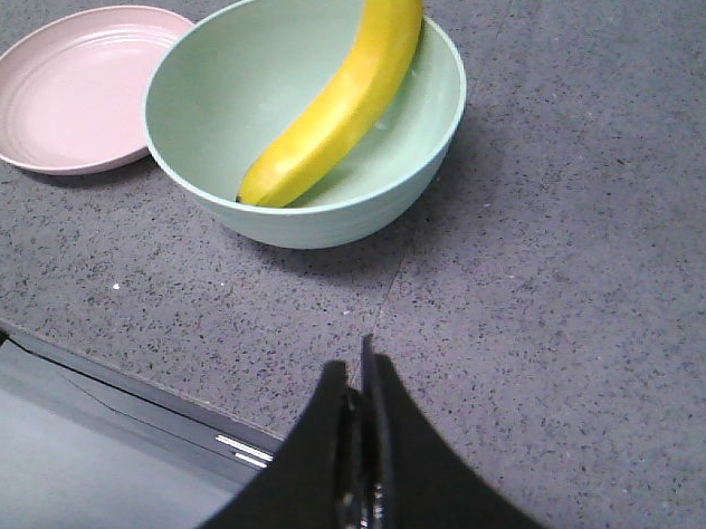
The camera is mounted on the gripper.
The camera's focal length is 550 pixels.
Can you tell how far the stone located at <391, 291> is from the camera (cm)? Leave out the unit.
36
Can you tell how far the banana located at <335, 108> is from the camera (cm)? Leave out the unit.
36
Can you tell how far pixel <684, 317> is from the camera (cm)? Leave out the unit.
34
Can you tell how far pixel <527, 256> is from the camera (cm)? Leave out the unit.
37
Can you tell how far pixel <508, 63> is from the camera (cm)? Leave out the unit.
47
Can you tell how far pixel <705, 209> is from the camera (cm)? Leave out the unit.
38
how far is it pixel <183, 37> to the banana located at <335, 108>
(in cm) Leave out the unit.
11
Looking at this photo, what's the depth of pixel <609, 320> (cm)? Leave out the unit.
35
